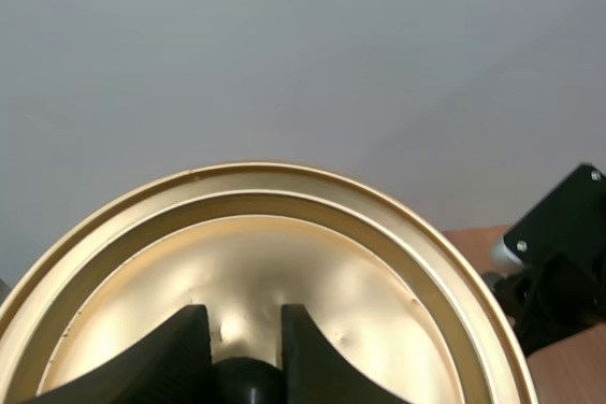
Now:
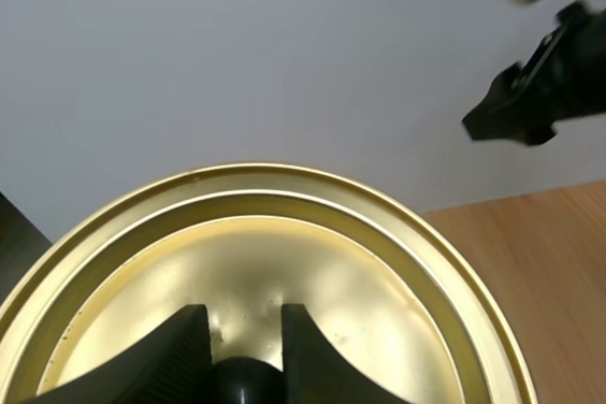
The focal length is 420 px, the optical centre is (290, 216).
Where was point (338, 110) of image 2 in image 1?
[280, 136]
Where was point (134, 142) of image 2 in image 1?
[64, 144]
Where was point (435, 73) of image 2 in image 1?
[374, 113]
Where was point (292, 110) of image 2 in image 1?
[234, 131]
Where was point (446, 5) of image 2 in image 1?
[389, 54]
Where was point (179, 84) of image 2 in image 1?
[119, 93]
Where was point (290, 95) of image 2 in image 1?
[233, 117]
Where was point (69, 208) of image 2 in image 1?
out of view
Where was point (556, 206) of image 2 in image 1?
[469, 243]
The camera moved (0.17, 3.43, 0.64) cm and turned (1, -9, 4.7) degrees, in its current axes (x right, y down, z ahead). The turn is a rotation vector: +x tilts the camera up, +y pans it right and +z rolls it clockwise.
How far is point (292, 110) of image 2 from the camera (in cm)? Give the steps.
In image 1: (234, 131)
Lens distortion: small
Without the rotation = (234, 131) rotated by (-1, 9, -4.7) degrees = (294, 142)
Shift in y = 142 - 110 = 32 px
Pixels from centre = 142 - 216 = -74 px
Depth = (focal length * move down - pixels from centre * move ahead) / shift = (420 * 3.43 - (-74) * 0.64) / 32 = (1440.6 - (-47.36)) / 32 = 1487.96 / 32 = 46.5 cm
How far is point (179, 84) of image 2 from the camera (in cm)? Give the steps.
In image 1: (119, 93)
Lens distortion: small
Without the rotation = (119, 93) rotated by (-1, 9, -4.7) degrees = (184, 118)
Shift in y = 118 - 84 = 34 px
Pixels from centre = 118 - 216 = -98 px
Depth = (focal length * move down - pixels from centre * move ahead) / shift = (420 * 3.43 - (-98) * 0.64) / 34 = (1440.6 - (-62.72)) / 34 = 1503.32 / 34 = 44.2 cm
